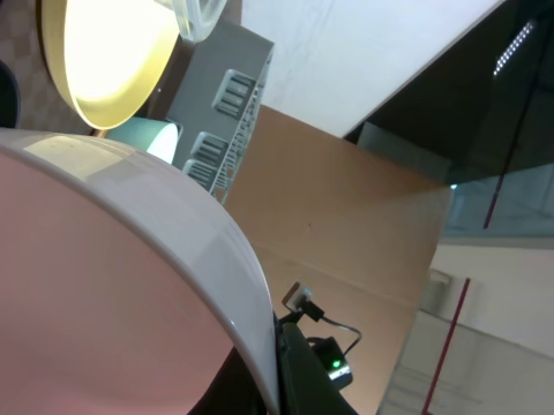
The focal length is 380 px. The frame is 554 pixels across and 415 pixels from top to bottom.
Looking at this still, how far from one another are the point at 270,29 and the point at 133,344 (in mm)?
750

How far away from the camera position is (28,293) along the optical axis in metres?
0.117

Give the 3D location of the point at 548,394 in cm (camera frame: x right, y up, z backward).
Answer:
(155.8, -107.7, -216.7)

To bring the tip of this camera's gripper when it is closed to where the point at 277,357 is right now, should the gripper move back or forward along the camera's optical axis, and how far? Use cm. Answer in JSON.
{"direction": "back", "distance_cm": 1.9}

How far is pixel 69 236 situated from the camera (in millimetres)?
110

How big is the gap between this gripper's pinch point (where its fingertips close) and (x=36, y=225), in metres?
0.073

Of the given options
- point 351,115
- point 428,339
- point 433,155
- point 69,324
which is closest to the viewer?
point 69,324

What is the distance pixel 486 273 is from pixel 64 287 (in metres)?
3.105

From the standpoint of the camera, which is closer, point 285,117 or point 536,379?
point 285,117

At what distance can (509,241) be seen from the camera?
2559 mm

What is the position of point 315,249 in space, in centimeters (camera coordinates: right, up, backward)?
(11.8, -13.0, -115.8)

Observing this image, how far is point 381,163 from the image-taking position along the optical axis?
1208 mm

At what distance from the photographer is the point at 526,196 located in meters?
2.485

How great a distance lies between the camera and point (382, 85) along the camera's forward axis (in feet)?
2.692

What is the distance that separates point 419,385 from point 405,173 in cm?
262.1

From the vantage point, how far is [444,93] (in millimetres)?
910

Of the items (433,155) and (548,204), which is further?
(548,204)

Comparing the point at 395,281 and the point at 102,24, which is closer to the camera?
the point at 102,24

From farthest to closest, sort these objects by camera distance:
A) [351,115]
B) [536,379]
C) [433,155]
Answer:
[536,379] → [433,155] → [351,115]

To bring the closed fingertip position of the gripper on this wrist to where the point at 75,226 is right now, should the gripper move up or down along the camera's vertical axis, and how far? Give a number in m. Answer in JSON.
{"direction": "up", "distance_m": 0.028}

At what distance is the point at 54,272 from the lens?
116 millimetres

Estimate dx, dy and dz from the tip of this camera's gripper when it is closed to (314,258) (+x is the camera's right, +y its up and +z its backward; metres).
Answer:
(0.118, -0.124, -1.061)

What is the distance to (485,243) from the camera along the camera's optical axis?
2.787m

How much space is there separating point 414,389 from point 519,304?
1.213 m

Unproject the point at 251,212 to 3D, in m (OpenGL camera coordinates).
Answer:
(-0.079, -0.016, -1.137)

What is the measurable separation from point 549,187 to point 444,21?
226.7 cm

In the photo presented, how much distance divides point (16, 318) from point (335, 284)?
1093 millimetres
